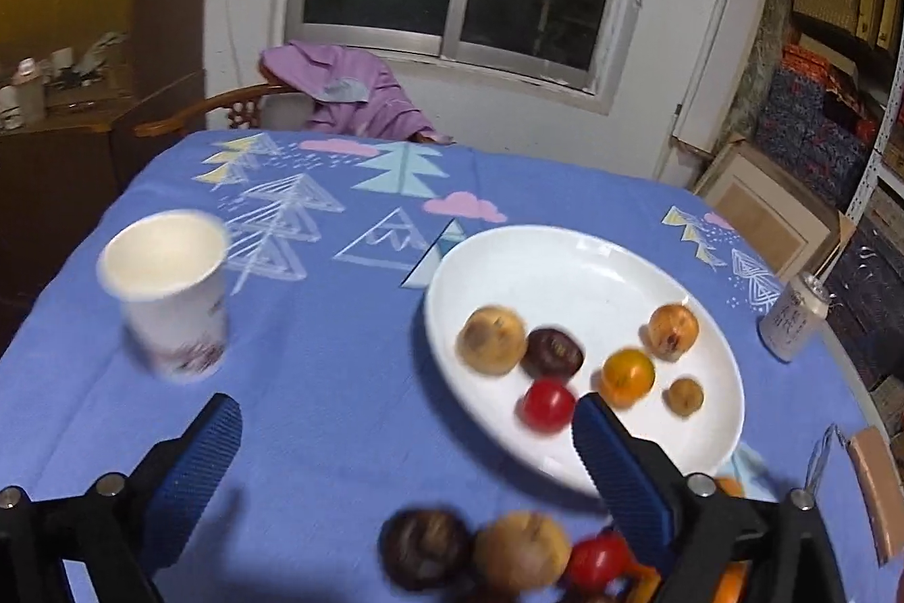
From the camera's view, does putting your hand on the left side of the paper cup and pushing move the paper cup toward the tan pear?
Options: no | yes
yes

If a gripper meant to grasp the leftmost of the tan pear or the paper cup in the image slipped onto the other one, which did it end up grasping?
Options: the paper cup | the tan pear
the tan pear

